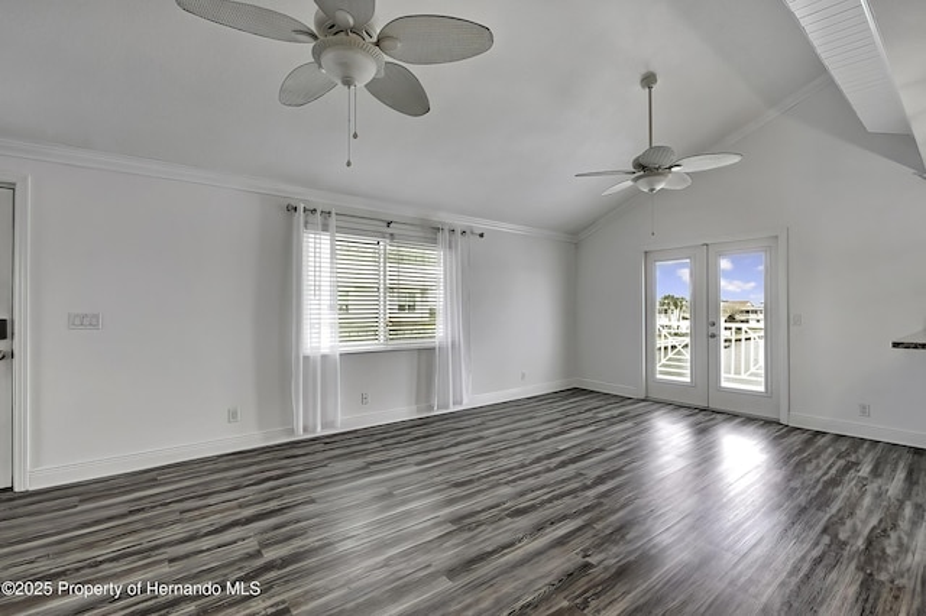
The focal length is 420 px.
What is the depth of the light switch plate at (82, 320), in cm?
326.4
